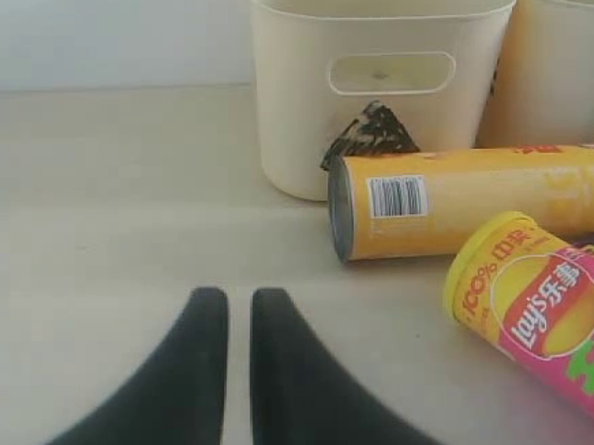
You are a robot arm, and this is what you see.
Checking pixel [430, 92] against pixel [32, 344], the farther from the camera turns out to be pixel [430, 92].
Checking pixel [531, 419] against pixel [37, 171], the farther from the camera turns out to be pixel [37, 171].
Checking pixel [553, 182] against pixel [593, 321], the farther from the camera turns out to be pixel [553, 182].
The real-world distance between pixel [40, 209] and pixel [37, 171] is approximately 58 millimeters.
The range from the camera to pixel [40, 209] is 492 millimeters.
